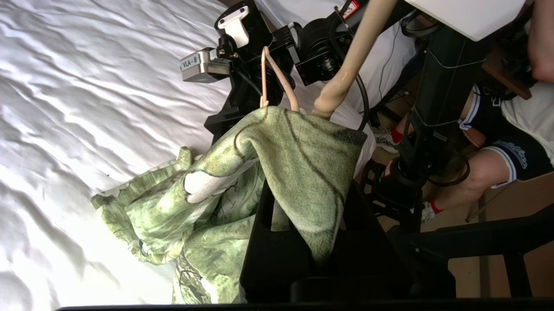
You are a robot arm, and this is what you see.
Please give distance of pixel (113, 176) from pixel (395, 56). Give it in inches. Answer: 47.2
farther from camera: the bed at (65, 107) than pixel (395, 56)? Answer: No.
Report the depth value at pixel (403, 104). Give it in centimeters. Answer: 177.8
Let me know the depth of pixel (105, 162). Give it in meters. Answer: 0.438
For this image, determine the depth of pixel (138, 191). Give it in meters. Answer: 0.414
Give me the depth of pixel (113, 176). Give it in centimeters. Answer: 43.2
